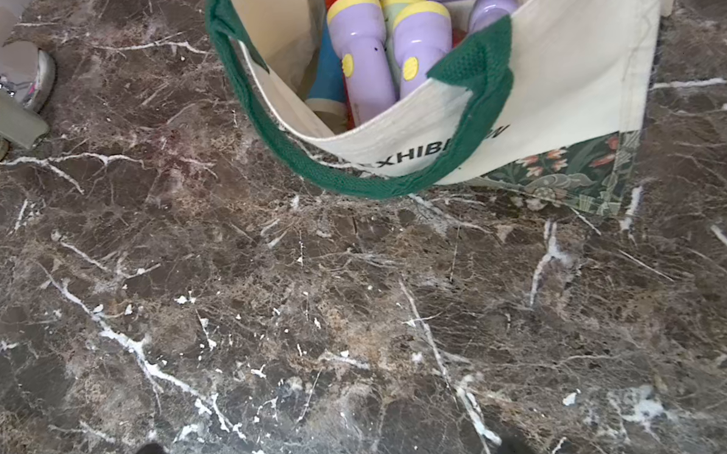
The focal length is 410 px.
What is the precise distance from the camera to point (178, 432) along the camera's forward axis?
0.357m

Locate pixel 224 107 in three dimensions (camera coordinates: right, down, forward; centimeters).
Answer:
(-16.5, -13.2, 47.1)

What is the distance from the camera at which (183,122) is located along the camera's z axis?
476 millimetres

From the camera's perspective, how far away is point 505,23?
16.8cm

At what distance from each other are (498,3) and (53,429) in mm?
551

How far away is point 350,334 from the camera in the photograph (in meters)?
0.357

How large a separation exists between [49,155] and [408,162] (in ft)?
1.674

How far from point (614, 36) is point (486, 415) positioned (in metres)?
0.249

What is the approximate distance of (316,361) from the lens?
355 mm

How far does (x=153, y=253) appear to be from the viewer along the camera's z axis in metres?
0.424

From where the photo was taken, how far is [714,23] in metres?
0.392

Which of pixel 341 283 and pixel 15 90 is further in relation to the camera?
pixel 15 90

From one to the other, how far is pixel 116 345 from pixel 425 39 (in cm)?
39.4

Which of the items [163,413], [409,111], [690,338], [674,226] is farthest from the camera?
[163,413]

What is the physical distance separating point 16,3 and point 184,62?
426 mm

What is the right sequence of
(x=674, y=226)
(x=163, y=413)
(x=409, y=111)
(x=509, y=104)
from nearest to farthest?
(x=409, y=111) < (x=509, y=104) < (x=674, y=226) < (x=163, y=413)

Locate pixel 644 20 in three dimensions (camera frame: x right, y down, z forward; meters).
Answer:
(0.124, -0.085, 0.194)

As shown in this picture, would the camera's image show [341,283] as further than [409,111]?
Yes

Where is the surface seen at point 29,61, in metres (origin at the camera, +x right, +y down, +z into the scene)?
(-0.475, -0.219, 0.543)

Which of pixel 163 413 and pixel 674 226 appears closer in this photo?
pixel 674 226

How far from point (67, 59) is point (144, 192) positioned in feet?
0.910

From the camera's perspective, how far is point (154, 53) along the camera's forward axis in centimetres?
52.5

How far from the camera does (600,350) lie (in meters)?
0.322
